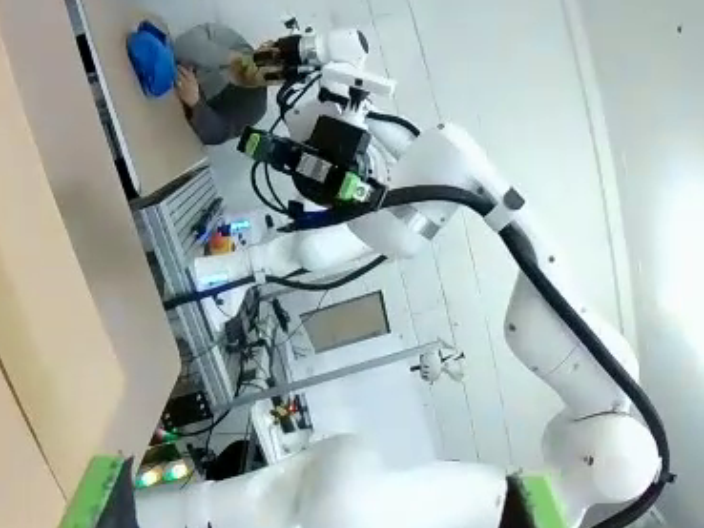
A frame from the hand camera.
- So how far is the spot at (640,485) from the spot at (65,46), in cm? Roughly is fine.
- 91 cm
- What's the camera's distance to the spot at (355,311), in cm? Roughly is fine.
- 264 cm
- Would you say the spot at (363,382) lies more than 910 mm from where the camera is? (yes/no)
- Yes
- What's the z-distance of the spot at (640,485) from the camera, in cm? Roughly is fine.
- 74 cm
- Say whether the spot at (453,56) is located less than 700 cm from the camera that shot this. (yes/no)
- Yes
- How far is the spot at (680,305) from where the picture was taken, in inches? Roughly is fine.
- 118 in
